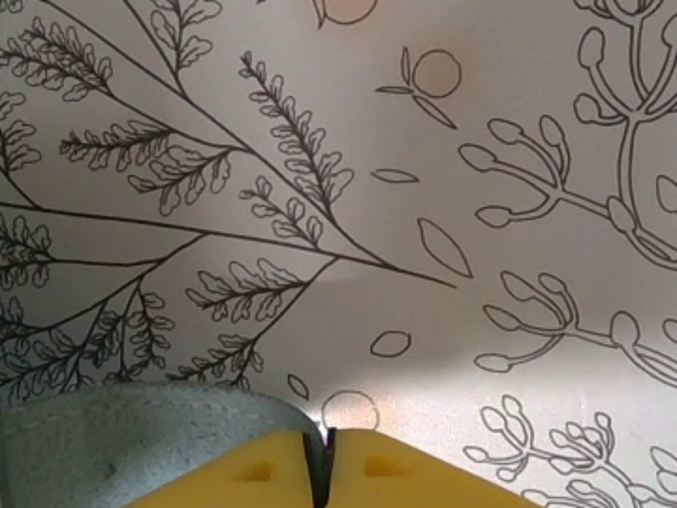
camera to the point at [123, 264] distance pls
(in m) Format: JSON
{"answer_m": 0.11}
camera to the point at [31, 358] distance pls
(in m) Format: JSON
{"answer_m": 0.12}
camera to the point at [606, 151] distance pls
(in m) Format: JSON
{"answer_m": 0.11}
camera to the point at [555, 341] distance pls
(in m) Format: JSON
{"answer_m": 0.11}
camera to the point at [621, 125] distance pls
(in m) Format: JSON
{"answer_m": 0.10}
